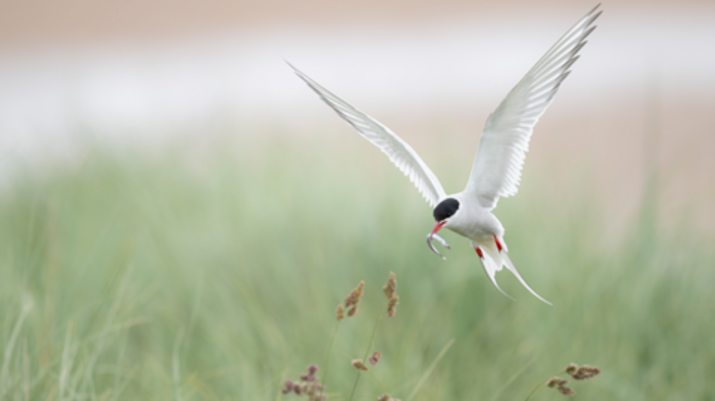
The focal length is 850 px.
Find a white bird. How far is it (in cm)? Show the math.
Location: (489, 154)
Opposite edges: (429, 246), (599, 5)
Apparent size = √((599 - 429)² + (246 - 5)²) = 295 px
Real size ≈ 40.0 cm
Depth = focal length × real size / apparent size = 850 × 40.0 / 295 = 115.3 cm
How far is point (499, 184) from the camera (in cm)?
116.8
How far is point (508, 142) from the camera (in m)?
1.158
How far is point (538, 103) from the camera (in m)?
1.100
